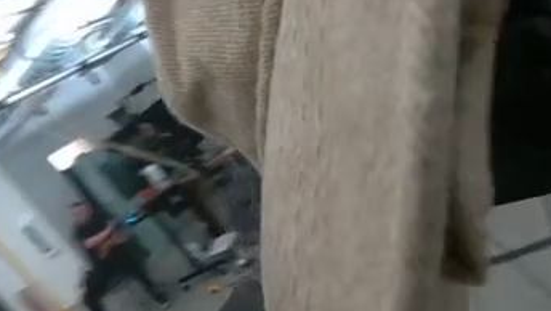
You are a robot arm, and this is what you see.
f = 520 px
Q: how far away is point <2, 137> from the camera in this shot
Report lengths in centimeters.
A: 462.8 cm
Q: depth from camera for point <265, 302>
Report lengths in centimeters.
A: 8.7 cm
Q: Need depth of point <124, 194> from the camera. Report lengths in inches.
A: 198.9 in
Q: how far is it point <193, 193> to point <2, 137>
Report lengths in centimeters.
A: 191.5 cm
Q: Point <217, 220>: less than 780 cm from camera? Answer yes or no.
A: yes
